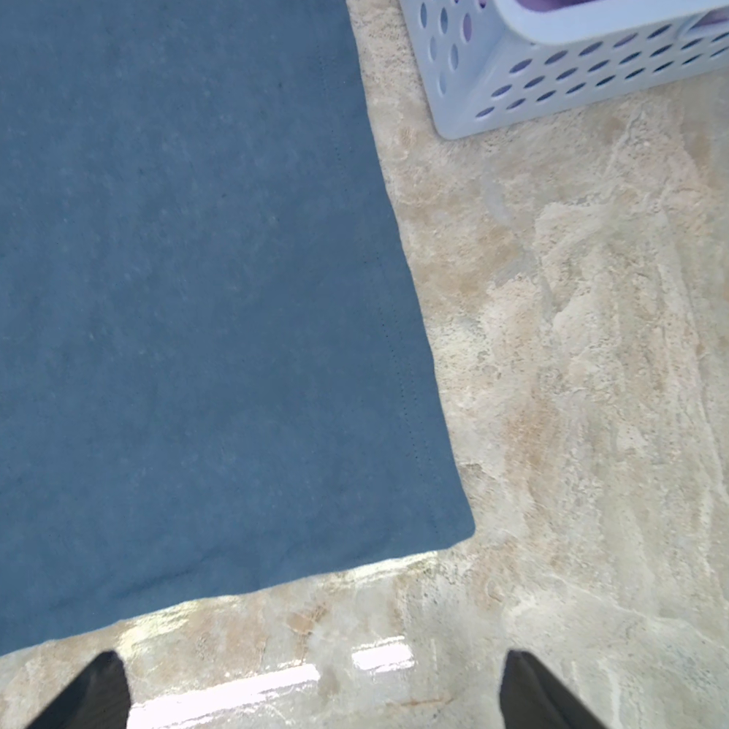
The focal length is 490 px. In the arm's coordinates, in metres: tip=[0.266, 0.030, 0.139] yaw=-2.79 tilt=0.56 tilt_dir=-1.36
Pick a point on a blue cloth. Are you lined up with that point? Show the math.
Blue cloth: pixel (43, 376)
Where the gripper would land: (301, 545)
Gap right in the image ≈ -0.114 m
Gap up in the image ≈ 0.069 m
Image right, in the arm's axes = (cos(yaw), sin(yaw)) = (cos(-2.79), sin(-2.79)) = (-0.939, -0.344)
Image up, in the arm's axes = (-sin(yaw), cos(yaw)) = (0.344, -0.939)
Move = gap right × image right + gap up × image up = -0.114 × (-0.939, -0.344) + 0.069 × (0.344, -0.939) = (0.131, -0.026) m
Goal = tip + move = (0.266, 0.030) + (0.131, -0.026) = (0.397, 0.004) m
Length of the move = √(0.131² + (-0.026)²) = 0.134 m
Lined up (within 0.02 m)? 0.134 ≥ 0.02, so no
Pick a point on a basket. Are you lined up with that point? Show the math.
Basket: pixel (510, 63)
Where the gripper would land: (301, 545)
Gap right in the image ≈ 0.070 m
Gap up in the image ≈ 0.171 m
Image right, in the arm's axes = (cos(yaw), sin(yaw)) = (cos(-2.79), sin(-2.79)) = (-0.939, -0.344)
Image up, in the arm's axes = (-sin(yaw), cos(yaw)) = (0.344, -0.939)
Move = gap right × image right + gap up × image up = 0.070 × (-0.939, -0.344) + 0.171 × (0.344, -0.939) = (-0.007, -0.185) m
Goal = tip + move = (0.266, 0.030) + (-0.007, -0.185) = (0.259, -0.155) m
Length of the move = √((-0.007)² + (-0.185)²) = 0.185 m
Lined up (within 0.02 m)? 0.185 ≥ 0.02, so no
